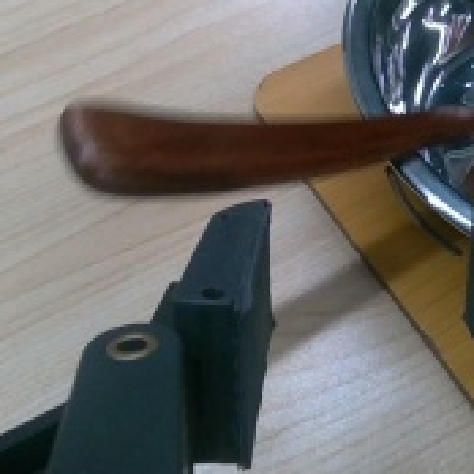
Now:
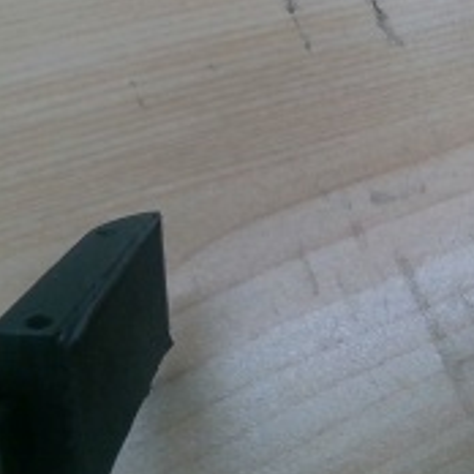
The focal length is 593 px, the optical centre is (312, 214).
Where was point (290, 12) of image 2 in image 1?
out of view
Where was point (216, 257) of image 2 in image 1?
out of view
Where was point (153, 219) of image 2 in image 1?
on the gripper
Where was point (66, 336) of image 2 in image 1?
on the gripper
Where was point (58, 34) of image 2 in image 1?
out of view
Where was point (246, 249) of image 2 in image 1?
out of view
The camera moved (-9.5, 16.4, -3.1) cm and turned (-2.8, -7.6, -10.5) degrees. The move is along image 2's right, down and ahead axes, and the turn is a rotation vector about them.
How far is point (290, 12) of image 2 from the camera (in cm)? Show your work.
In image 1: out of view, so can't triangulate
Depth by eye ≈ 15.1 cm
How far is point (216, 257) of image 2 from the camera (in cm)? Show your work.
In image 1: out of view, so can't triangulate
Depth by eye ≈ 12.3 cm
